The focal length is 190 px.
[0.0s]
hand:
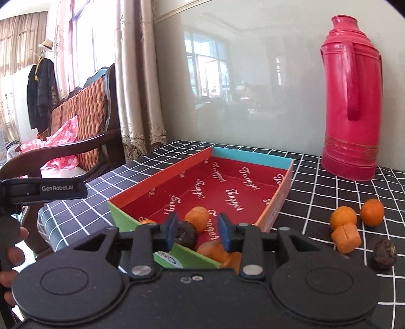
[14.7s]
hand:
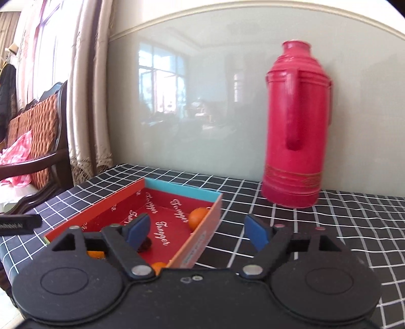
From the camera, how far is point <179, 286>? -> 4.9 cm
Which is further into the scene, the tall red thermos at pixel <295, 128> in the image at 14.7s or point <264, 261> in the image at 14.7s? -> The tall red thermos at pixel <295, 128> in the image at 14.7s
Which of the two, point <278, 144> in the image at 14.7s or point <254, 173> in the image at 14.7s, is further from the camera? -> Point <254, 173> in the image at 14.7s
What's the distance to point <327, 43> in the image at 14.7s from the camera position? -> 32.8 cm
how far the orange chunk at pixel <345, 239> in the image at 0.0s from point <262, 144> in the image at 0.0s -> 43.1 cm
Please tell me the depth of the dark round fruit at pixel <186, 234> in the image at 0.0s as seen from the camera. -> 18.8 cm
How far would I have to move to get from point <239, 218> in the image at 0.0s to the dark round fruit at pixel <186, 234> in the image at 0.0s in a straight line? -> 9.0 cm
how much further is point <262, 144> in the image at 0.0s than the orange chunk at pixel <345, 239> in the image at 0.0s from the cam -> 40.1 cm
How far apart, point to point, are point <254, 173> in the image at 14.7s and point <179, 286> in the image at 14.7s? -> 50.0 cm
